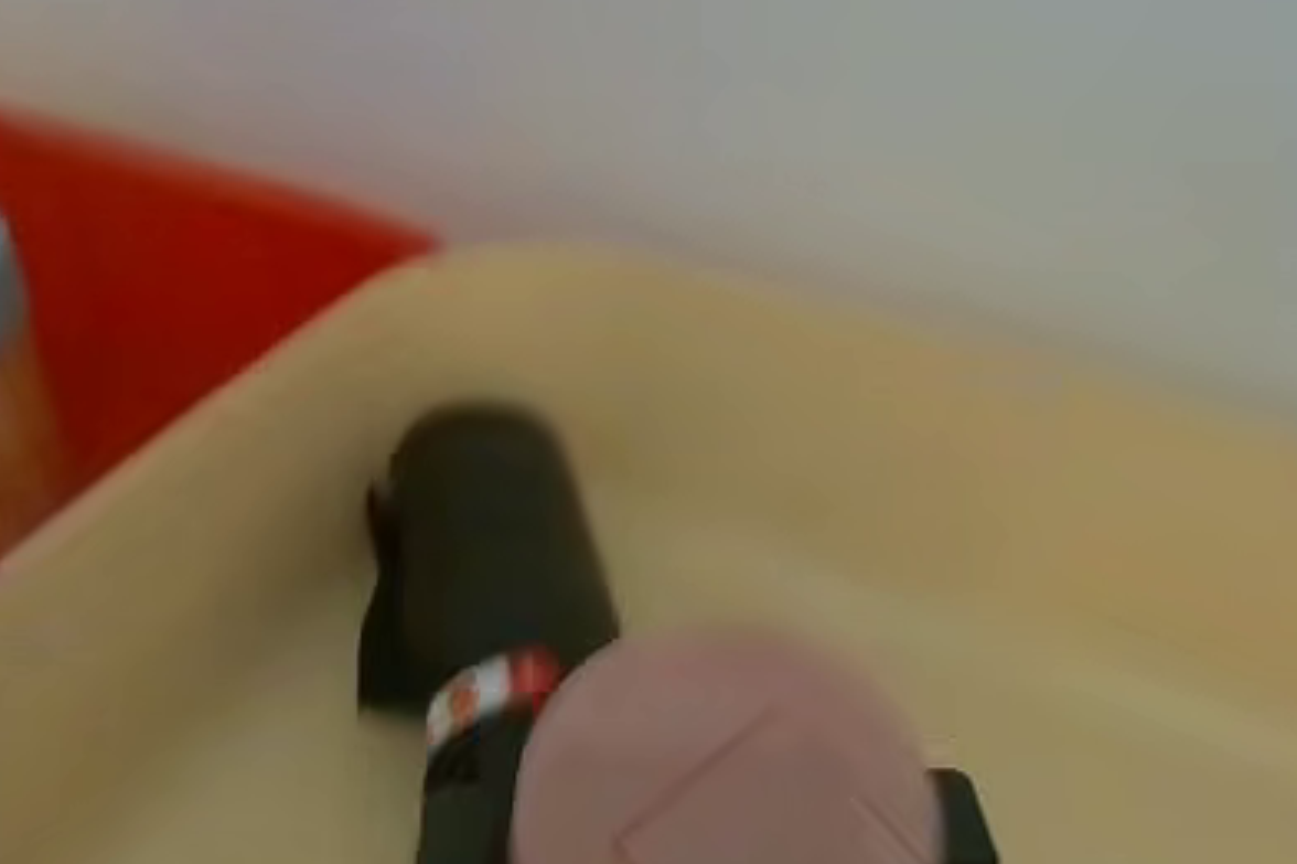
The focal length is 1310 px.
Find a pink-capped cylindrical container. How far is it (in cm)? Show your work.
Position in the image: (706, 849)
Edge pixels: (513, 816), (937, 858)
Size in the image = √((937 - 513)² + (858 - 816)²) = 426 px
Real size ≈ 5.0 cm
Depth = focal length × real size / size in the image = 1310 × 5.0 / 426 = 15.4 cm
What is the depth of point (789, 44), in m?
0.326
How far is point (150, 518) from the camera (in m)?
0.246
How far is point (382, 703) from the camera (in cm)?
29.4
